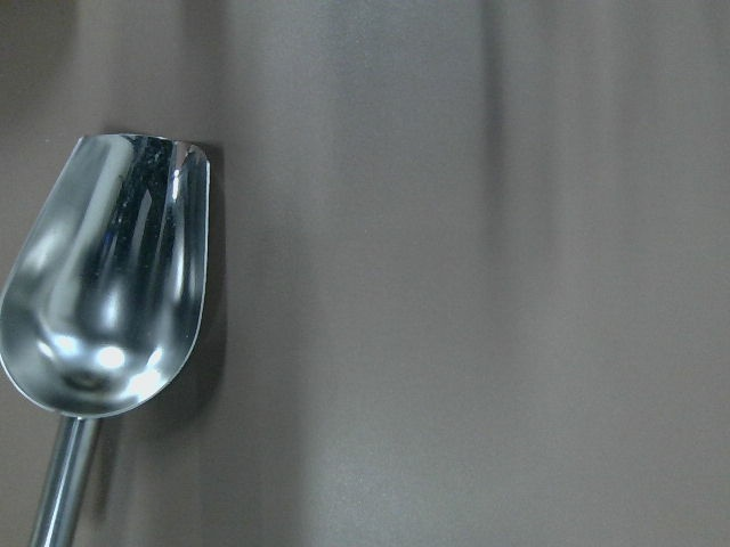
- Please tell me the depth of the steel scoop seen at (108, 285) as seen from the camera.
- 257 millimetres
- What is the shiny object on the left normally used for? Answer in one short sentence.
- It is normally used for scooping up loose things such as ice, flour or grain.
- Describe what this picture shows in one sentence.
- A shiny metal scoop with a thin handle lies at the left side of a plain grey surface.
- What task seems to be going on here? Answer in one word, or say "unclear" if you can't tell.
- Unclear
